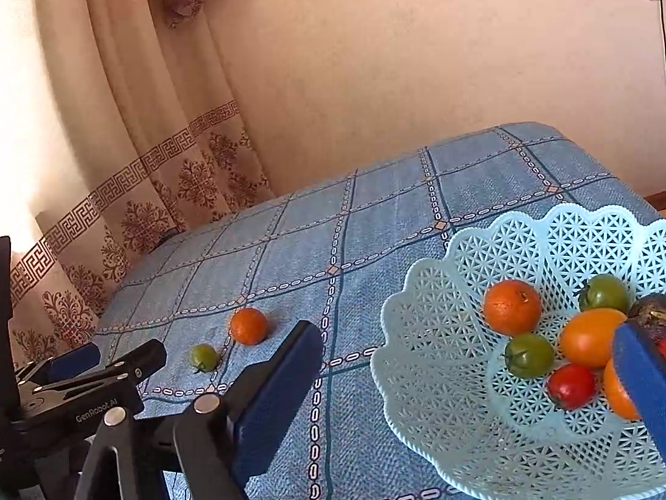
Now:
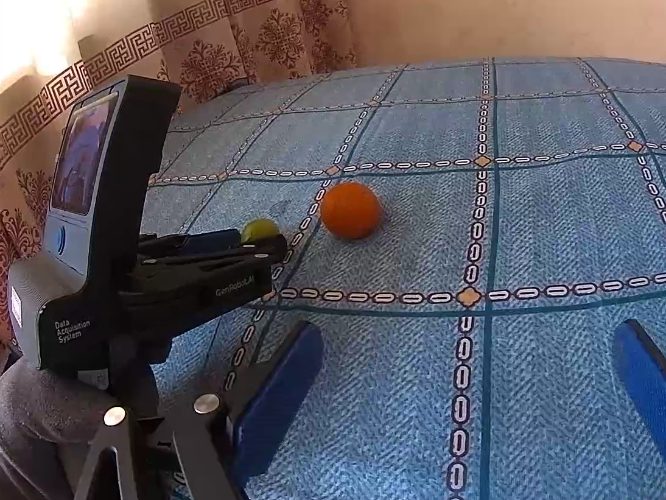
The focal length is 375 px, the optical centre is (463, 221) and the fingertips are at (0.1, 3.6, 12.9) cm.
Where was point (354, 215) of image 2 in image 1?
[250, 330]
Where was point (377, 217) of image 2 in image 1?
[265, 327]
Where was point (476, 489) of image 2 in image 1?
[324, 477]
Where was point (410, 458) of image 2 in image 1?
[290, 465]
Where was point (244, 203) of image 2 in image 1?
[188, 334]
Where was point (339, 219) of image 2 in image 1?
[241, 335]
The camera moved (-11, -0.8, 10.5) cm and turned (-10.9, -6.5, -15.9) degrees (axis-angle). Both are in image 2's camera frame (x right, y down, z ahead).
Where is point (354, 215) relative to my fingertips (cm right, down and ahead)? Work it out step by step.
Same point in image 1: (250, 330)
Lens distortion: too large to triangulate
Depth ≈ 22.8 cm
Right of the camera ≈ -6.8 cm
Down from the camera ≈ -0.4 cm
From the fingertips = (right, down, depth) − fingertips = (-6.8, -0.4, 22.8) − (0.1, 3.6, 12.9) = (-6.9, -4.0, 9.9) cm
Between the fingers? no
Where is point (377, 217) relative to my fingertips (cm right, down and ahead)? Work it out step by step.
Same point in image 1: (265, 327)
Lens distortion: too large to triangulate
Depth ≈ 23.8 cm
Right of the camera = (x − centre x) × depth ÷ focal length = (377 − 463) × 23.8 ÷ 375 = -5.5 cm
Down from the camera = (y − centre y) × depth ÷ focal length = (217 − 221) × 23.8 ÷ 375 = -0.3 cm
From the fingertips = (right, down, depth) − fingertips = (-5.5, -0.3, 23.8) − (0.1, 3.6, 12.9) = (-5.6, -3.9, 10.9) cm
Between the fingers? no
